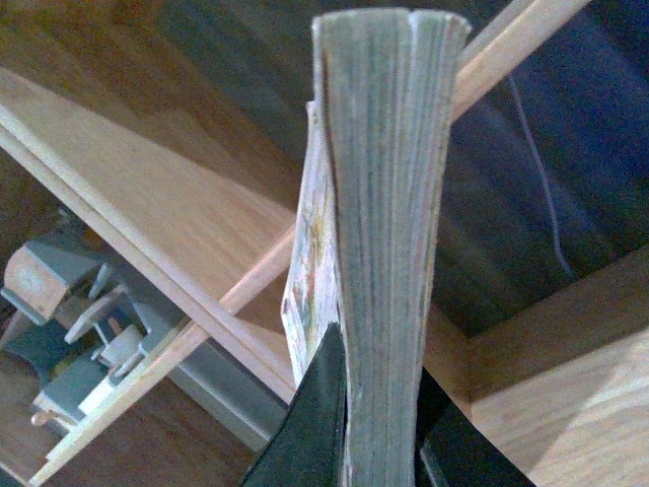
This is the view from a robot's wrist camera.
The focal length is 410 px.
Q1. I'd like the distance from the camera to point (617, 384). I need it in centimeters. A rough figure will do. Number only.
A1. 41

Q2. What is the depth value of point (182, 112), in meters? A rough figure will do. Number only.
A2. 0.47

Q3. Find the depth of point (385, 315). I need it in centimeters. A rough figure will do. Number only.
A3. 6

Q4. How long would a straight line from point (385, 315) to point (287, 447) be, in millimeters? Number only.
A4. 25

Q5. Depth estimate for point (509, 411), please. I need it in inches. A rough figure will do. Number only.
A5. 19

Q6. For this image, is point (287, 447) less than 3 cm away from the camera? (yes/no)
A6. No.

